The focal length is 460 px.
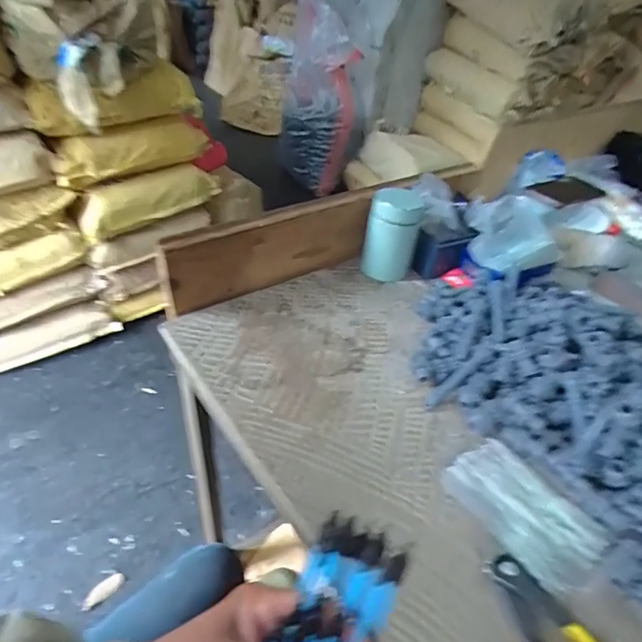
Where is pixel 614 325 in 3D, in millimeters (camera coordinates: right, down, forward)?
(329, 5, 516)

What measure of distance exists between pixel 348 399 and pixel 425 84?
7.840ft

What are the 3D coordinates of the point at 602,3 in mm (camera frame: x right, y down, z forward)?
(1268, -1432, 2076)

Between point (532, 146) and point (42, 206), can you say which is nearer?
point (532, 146)

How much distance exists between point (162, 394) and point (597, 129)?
126.6cm

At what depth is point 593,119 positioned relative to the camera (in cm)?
82.9

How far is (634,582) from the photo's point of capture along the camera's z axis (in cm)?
34.1

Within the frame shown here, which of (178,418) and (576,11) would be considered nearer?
(178,418)

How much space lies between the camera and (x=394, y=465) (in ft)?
1.377

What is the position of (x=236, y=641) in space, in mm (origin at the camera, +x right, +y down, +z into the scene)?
(-41, 155, 223)

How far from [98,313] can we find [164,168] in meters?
0.497

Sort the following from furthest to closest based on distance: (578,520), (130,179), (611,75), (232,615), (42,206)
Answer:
1. (611,75)
2. (130,179)
3. (42,206)
4. (578,520)
5. (232,615)

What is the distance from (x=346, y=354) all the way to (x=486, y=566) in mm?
248

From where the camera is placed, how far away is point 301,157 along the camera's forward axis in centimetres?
250.2

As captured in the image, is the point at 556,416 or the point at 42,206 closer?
the point at 556,416

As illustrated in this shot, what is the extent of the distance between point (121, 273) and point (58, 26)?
0.674m

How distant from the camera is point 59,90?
108.0 cm

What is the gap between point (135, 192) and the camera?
1342 mm

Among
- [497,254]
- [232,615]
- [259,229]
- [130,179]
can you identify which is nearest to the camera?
[232,615]

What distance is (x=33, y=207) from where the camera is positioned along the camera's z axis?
120.7 centimetres

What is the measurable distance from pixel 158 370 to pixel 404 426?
1160mm

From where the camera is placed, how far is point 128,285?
1484mm

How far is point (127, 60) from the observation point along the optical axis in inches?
51.59
